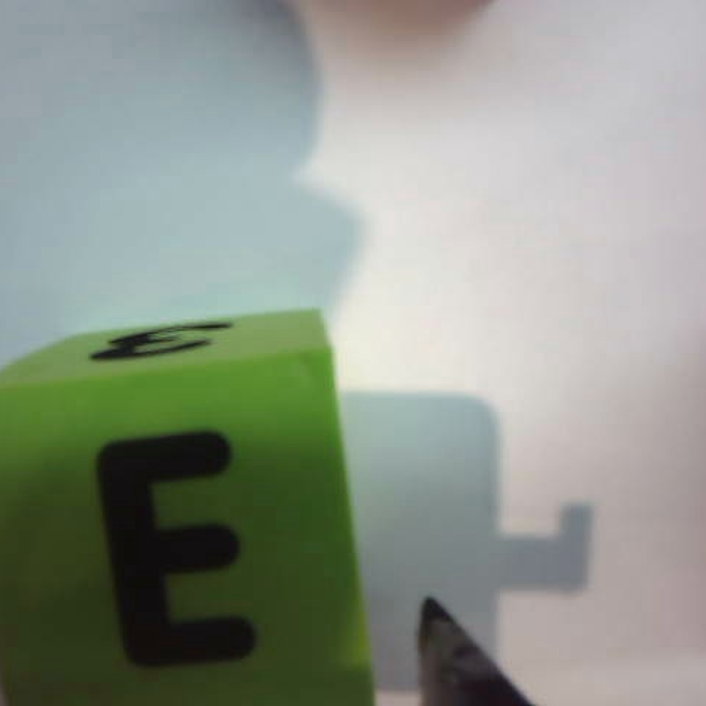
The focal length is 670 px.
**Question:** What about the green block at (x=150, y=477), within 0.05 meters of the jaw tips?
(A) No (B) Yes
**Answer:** (B)

